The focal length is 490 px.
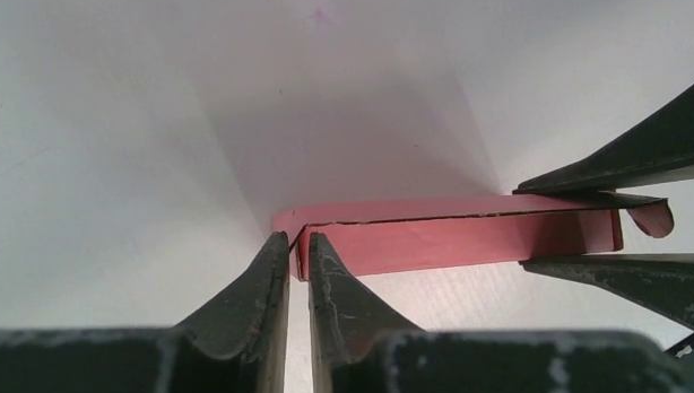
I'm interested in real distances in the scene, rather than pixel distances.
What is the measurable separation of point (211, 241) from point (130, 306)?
0.165 feet

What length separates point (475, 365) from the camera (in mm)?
33

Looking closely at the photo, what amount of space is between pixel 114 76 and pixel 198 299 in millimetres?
117

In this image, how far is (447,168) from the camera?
269mm

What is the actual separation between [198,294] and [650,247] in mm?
259

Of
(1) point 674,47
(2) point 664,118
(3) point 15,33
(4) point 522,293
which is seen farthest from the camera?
(1) point 674,47

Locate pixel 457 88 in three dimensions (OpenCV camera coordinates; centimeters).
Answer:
(5.9, -5.9, 26.9)

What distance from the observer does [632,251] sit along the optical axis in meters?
0.296

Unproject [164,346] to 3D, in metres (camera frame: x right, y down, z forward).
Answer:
(-0.013, 0.011, 0.034)

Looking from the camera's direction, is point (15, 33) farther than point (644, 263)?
Yes

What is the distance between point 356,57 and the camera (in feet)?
0.837

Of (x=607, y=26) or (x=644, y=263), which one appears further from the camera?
(x=607, y=26)

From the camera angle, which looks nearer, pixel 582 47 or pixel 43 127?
pixel 43 127

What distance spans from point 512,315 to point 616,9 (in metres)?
0.187

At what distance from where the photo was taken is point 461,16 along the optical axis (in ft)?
0.884

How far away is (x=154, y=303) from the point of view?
231 millimetres

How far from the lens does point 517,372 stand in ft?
0.109

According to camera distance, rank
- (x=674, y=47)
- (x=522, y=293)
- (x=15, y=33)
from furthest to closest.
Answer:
(x=674, y=47) > (x=522, y=293) > (x=15, y=33)

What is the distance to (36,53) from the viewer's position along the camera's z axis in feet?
0.708

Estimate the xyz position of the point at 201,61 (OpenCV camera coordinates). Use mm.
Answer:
(-73, -67, 235)

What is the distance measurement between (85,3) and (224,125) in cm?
8.9

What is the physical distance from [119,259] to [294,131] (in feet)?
0.351

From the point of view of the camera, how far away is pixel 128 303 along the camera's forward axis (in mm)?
228
